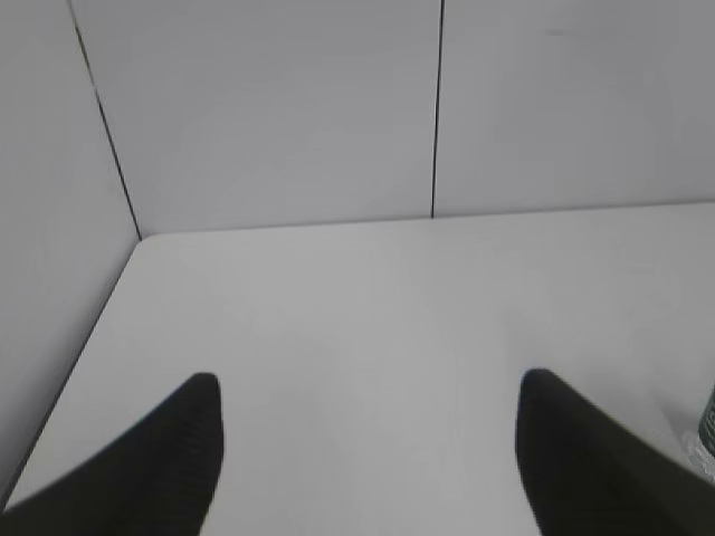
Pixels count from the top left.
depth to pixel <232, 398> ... 51.5 cm.
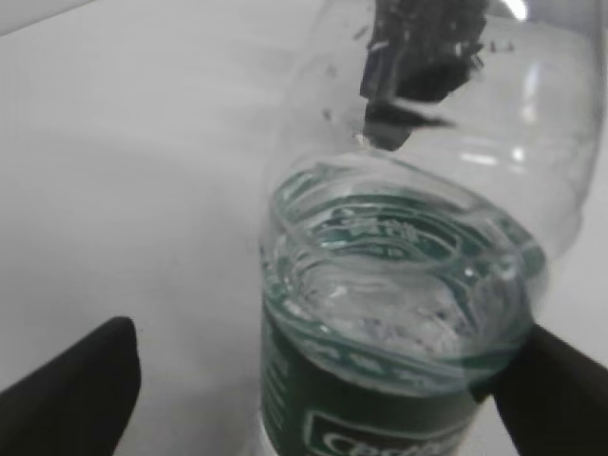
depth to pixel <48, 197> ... 23.5 cm.
